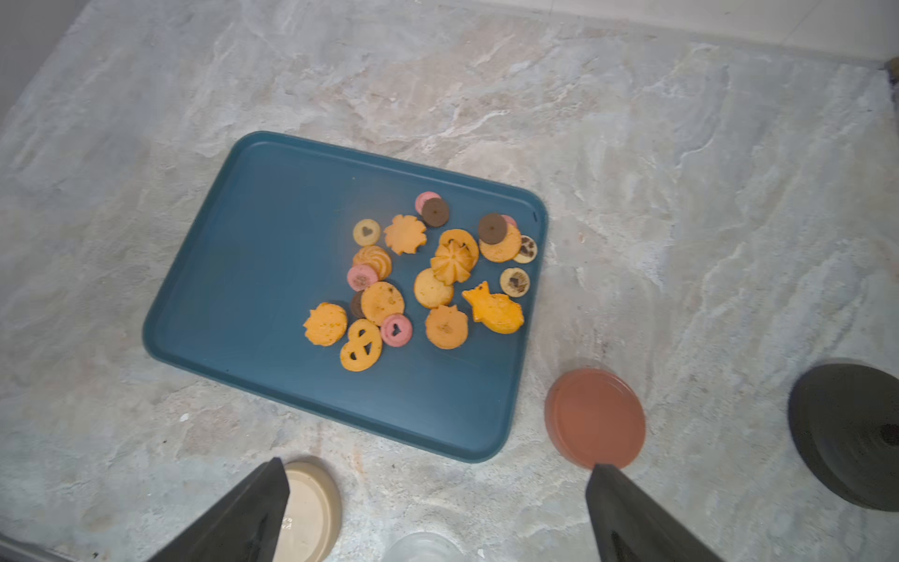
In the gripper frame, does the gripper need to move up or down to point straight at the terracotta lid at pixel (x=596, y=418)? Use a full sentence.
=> To aim directly at the terracotta lid at pixel (x=596, y=418), the end effector must shift, in its own frame, down.
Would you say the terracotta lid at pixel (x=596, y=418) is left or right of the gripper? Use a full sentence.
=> The terracotta lid at pixel (x=596, y=418) lies to the gripper's right.
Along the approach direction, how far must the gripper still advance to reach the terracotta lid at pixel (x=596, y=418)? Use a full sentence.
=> In the pointing direction, the distance still to close between the jaws and the terracotta lid at pixel (x=596, y=418) is 0.148 m.
